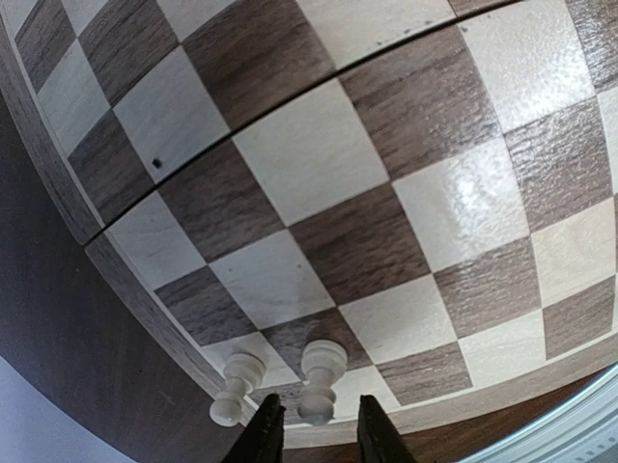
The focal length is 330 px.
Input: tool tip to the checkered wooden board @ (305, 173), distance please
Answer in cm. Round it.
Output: 7 centimetres
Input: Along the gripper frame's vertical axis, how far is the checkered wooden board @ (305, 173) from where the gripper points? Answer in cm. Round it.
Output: 7 centimetres up
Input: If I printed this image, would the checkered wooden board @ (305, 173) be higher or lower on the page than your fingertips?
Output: higher
